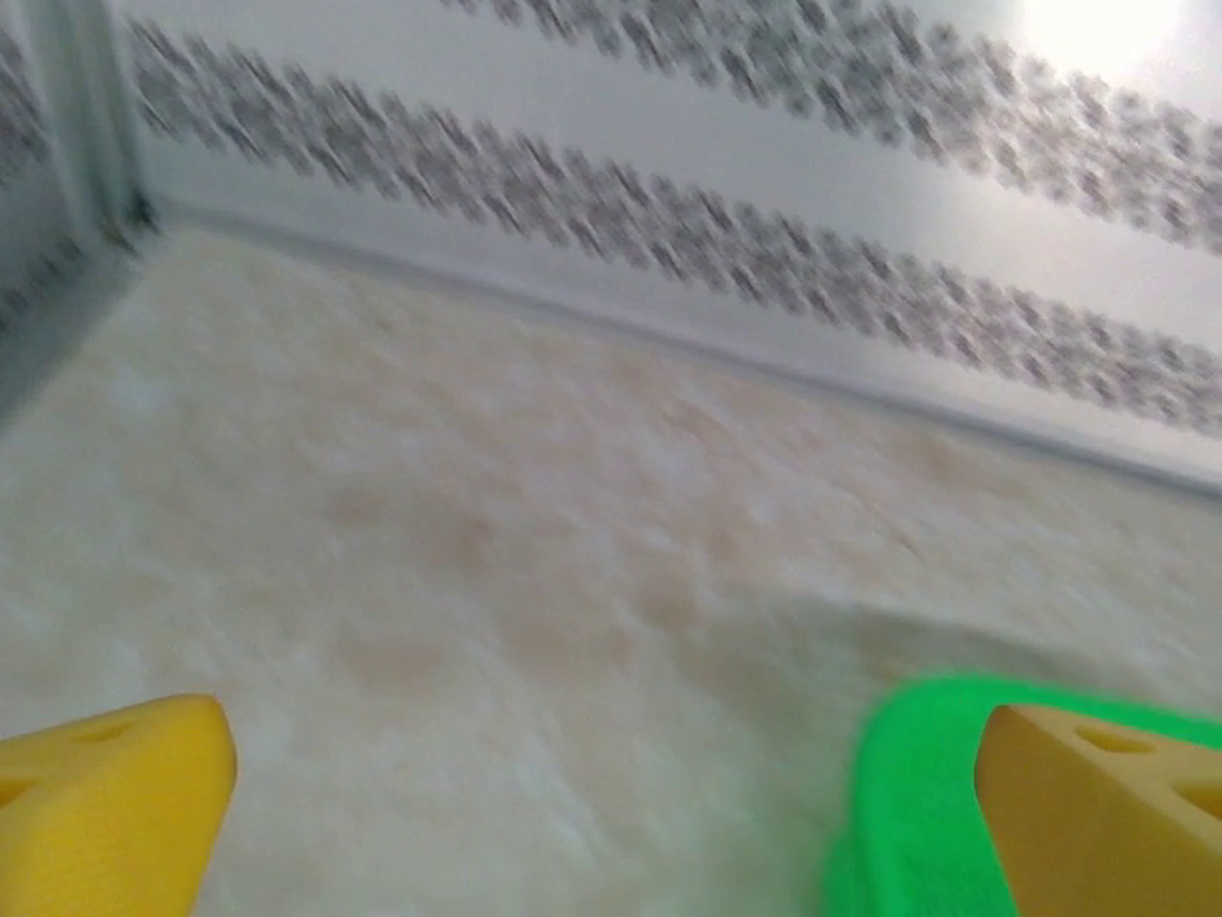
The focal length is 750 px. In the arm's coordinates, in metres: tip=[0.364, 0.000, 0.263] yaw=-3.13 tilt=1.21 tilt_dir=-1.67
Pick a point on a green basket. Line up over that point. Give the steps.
Green basket: pixel (927, 835)
Where the gripper would land: below the picture
Gap right in the picture ~ 0.229 m
Gap up in the picture ~ 0.070 m
Picture right, in the arm's axes = (cos(yaw), sin(yaw)) = (cos(-3.13), sin(-3.13)) = (-1.000, -0.012)
Picture up, in the arm's axes = (-sin(yaw), cos(yaw)) = (0.012, -1.000)
Move = gap right * picture right + gap up * picture up = 0.229 * (-1.000, -0.012) + 0.070 * (0.012, -1.000) = (-0.228, -0.073) m
Target = tip + move = (0.364, 0.000) + (-0.228, -0.073) = (0.136, -0.073) m
Length of the move = sqrt((-0.228)**2 + (-0.073)**2) = 0.239 m
Lined up before the move (within 0.02 m)? 0.239 >= 0.02, so no
